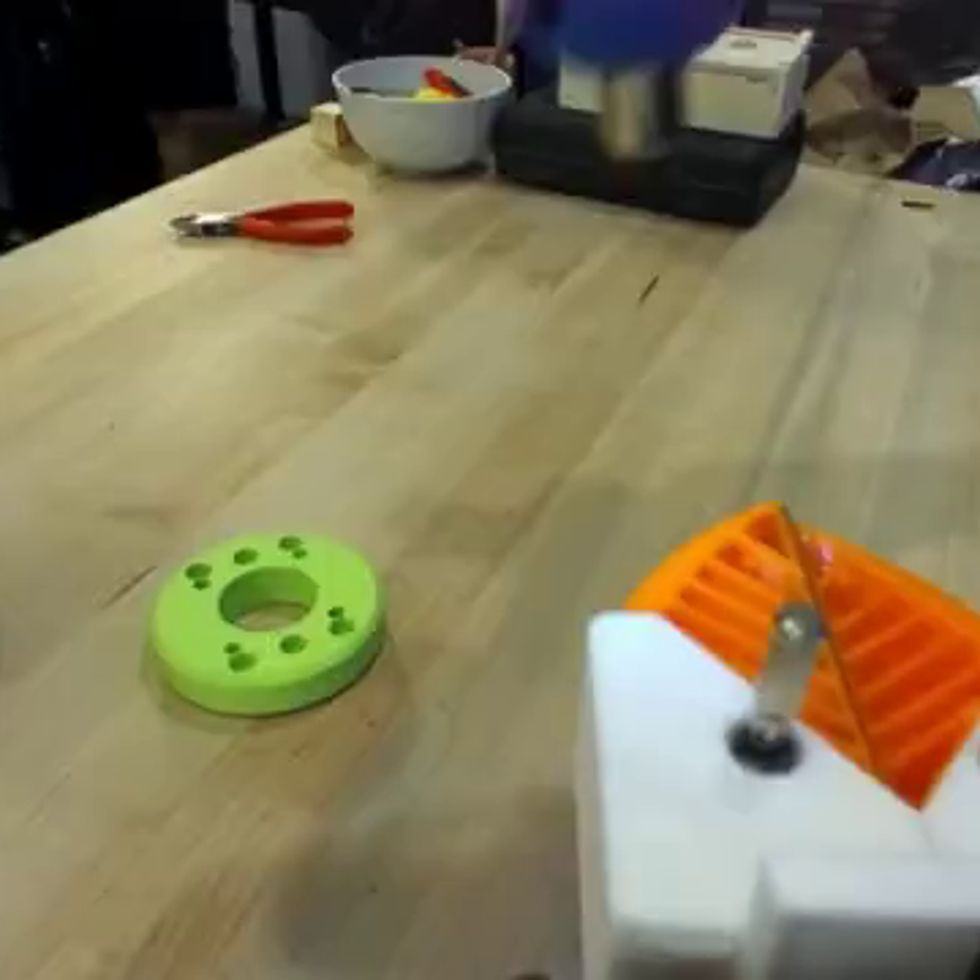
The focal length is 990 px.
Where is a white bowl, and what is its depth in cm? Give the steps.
Location: (415, 102)
Endpoints: (344, 115), (494, 115)
Size in pixels = 494 - 344 = 150 px
True size: about 12.3 cm
Distance from the camera = focal length * true size / size in pixels = 990 * 12.3 / 150 = 81.2 cm
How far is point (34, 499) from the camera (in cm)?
46.4
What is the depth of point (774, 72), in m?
0.750
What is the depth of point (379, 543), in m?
0.448
